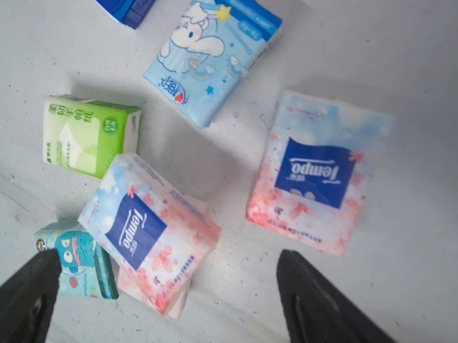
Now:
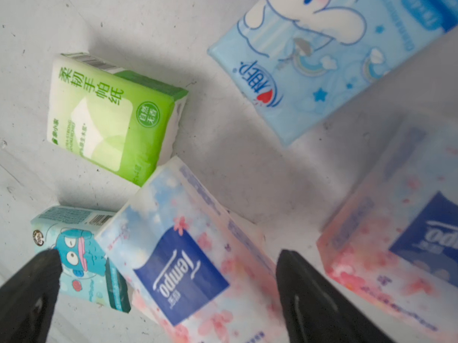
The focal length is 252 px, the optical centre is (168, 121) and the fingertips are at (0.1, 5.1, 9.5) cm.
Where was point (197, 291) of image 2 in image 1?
[147, 236]
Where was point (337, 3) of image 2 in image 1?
[206, 34]
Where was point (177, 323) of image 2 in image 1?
[138, 267]
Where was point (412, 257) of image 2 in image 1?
[289, 187]
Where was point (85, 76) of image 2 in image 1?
[66, 107]
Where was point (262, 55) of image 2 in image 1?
[172, 72]
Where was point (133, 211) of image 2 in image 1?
[101, 190]
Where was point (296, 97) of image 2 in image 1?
[197, 94]
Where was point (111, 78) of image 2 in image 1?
[84, 105]
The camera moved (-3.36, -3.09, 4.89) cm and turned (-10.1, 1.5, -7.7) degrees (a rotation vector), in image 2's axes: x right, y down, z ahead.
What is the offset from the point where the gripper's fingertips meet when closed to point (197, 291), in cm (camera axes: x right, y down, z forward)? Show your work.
Same point in image 1: (147, 236)
Lens distortion: small
Without the rotation = (147, 236) rotated by (10.1, -1.5, 7.7) degrees = (130, 182)
Disparity in y = 182 - 291 = -109 px
Pixels from centre = 182 - 121 = 61 px
Depth = (focal length * move down - pixels from centre * move ahead) / disparity = (252 * (-3.09) - 61 * 4.89) / (-109) = (-778.68 - 298.29) / (-109) = -1076.97 / (-109) = 9.9 cm
Right of the camera ~ 1.1 cm
Down from the camera ~ 6.2 cm
Offset = (right, down, depth) - fingertips = (1.1, 6.2, 9.9) - (0.1, 5.1, 9.5) = (1.0, 1.1, 0.4) cm
If I closed now, would that point be between the fingertips? maybe
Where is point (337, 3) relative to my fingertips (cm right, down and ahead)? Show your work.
Same point in image 1: (206, 34)
Lens distortion: small
Without the rotation = (206, 34) rotated by (10.1, -1.5, 7.7) degrees = (217, -13)
Disparity in x = 217 - 337 = -120 px
Pixels from centre = 217 - 168 = 49 px
Depth = (focal length * move right - pixels from centre * move ahead) / disparity = (252 * (-3.36) - 49 * 4.89) / (-120) = (-846.72 - 239.61) / (-120) = -1086.33 / (-120) = 9.1 cm
Right of the camera ~ 6.1 cm
Down from the camera ~ -4.0 cm
Offset = (right, down, depth) - fingertips = (6.1, -4.0, 9.1) - (0.1, 5.1, 9.5) = (6.0, -9.1, -0.4) cm
If I closed now, would that point be between the fingertips? no
